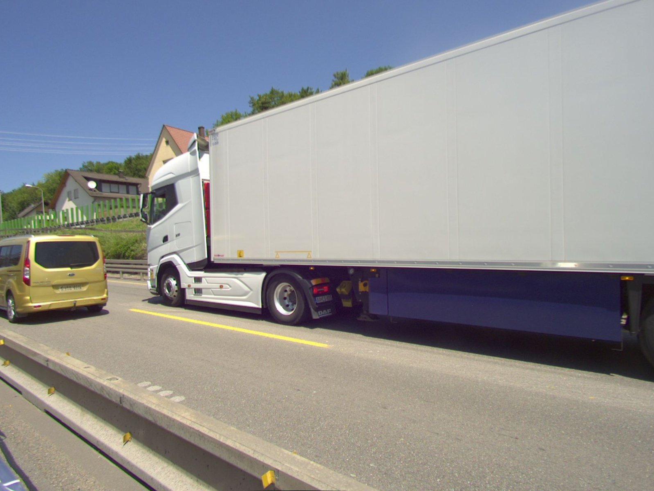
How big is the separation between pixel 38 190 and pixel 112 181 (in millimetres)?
8948

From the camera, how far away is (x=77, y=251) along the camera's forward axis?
24.1ft

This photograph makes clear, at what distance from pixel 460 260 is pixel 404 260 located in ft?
2.64

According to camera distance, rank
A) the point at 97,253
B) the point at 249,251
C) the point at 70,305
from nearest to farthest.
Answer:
the point at 70,305
the point at 97,253
the point at 249,251

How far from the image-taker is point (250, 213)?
7.99 metres

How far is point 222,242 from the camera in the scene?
864 cm

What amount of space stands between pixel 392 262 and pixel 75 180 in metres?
60.9

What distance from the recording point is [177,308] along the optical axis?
10.1 meters

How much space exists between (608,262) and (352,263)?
3.28 meters

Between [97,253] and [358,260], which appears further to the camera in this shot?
[97,253]

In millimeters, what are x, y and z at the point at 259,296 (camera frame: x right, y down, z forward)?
(-1325, 958, 7897)

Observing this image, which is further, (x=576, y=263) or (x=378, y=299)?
(x=378, y=299)

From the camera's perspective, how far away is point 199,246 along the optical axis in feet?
29.9

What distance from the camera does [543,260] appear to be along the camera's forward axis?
491 centimetres

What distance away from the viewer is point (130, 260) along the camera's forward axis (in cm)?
788

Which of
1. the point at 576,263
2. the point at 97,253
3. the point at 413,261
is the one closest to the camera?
the point at 576,263

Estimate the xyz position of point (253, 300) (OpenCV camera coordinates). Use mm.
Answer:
(-1465, 1069, 8021)

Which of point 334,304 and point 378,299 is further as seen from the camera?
point 334,304

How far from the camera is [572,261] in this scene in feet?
15.5

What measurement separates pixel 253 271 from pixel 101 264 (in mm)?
2992

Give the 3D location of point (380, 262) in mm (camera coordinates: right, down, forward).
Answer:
(803, 258, 6212)

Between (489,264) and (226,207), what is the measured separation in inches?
211

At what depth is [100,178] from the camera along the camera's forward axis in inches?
2314
